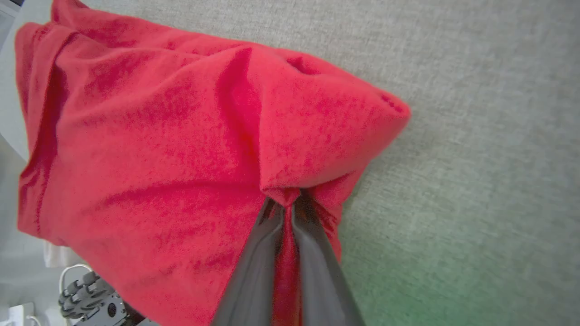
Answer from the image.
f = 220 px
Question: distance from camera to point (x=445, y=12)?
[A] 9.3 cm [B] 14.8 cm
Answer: [A]

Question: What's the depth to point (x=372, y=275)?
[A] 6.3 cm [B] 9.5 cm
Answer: [B]

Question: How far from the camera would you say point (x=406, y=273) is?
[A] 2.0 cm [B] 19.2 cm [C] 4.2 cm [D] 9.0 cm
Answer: [D]

